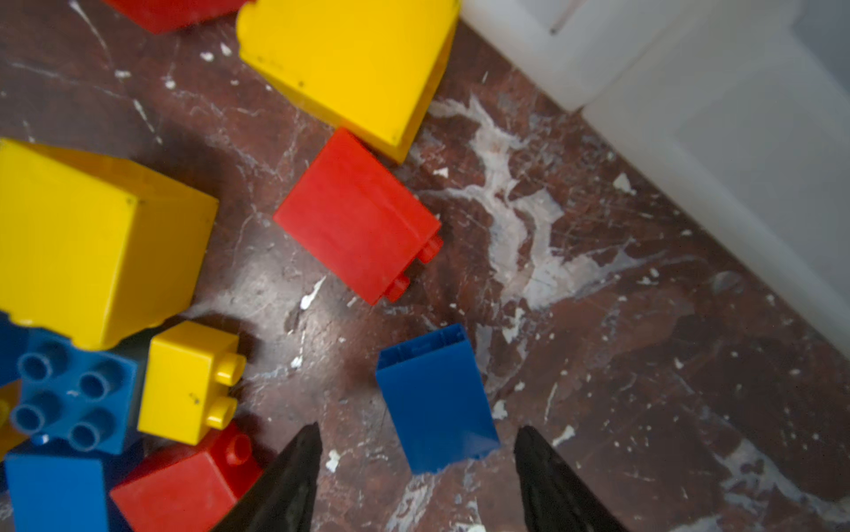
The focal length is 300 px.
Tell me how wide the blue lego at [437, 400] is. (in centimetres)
Somewhere near 3.1 centimetres.
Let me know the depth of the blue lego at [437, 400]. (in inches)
About 3.8 inches from the camera.
